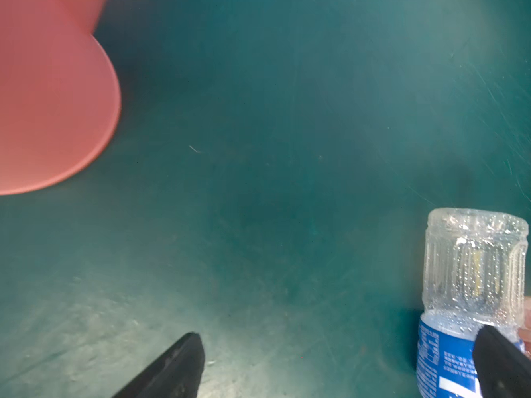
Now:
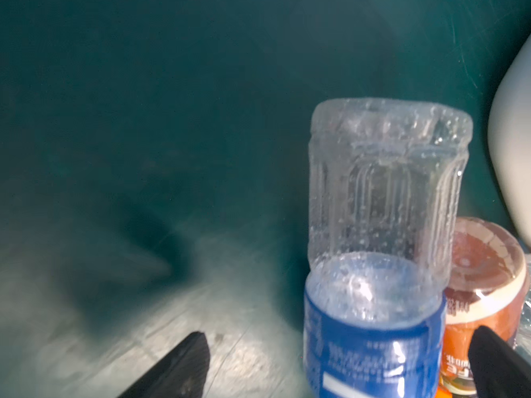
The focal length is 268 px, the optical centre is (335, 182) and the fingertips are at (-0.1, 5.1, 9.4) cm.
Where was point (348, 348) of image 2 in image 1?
[458, 355]
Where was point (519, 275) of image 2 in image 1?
out of view
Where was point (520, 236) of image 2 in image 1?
out of view
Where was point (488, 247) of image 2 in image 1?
out of view
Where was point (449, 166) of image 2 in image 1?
[516, 246]
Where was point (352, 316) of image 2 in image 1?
[459, 333]
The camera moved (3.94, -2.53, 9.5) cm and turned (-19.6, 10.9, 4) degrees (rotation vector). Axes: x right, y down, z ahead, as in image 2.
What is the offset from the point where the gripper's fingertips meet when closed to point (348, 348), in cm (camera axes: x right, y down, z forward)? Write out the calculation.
In image 1: (458, 355)
Lens distortion: small
Corrected for the turn = (458, 355) rotated by (19.6, -10.9, -4) degrees = (395, 233)
Shift in y = 233 - 348 = -115 px
Pixels from centre = 233 - 182 = 51 px
Depth = (focal length · move down - pixels from centre · move ahead) / shift = (268 · (-2.53) - 51 · 9.5) / (-115) = (-678.04 - 484.5) / (-115) = -1162.54 / (-115) = 10.1 cm
Right of the camera ≈ 0.5 cm
Down from the camera ≈ 5.8 cm
From the fingertips = (right, down, depth) - fingertips = (0.5, 5.8, 10.1) - (-0.1, 5.1, 9.4) = (0.6, 0.7, 0.7) cm
Between the fingers? yes
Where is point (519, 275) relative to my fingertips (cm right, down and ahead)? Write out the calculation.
In image 1: out of view, so can't triangulate
Depth by eye ≈ 13.0 cm
Right of the camera ≈ 8.9 cm
Down from the camera ≈ 4.2 cm
From the fingertips = (right, down, depth) - fingertips = (8.9, 4.2, 13.0) - (-0.1, 5.1, 9.4) = (9.0, -0.9, 3.6) cm
Between the fingers? no
